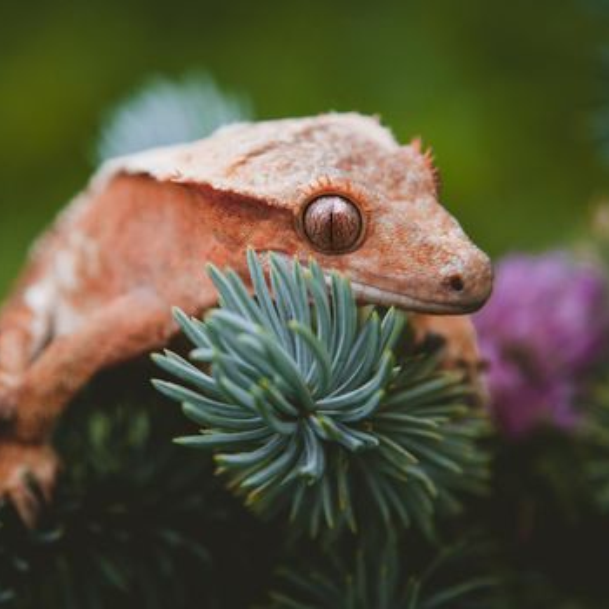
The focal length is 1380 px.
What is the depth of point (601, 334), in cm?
18.7
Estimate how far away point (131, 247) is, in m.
0.16
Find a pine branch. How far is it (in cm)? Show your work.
Pixel: (324, 404)
Edge pixels: (178, 314), (477, 491)
Size in pixels = √((477 - 178)² + (491 - 314)²) = 347 px
Real size ≈ 3.2 cm
Distance from the camera = focal length · real size / size in pixels = 1380 · 3.2 / 347 = 12.7 cm
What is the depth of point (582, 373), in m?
0.18
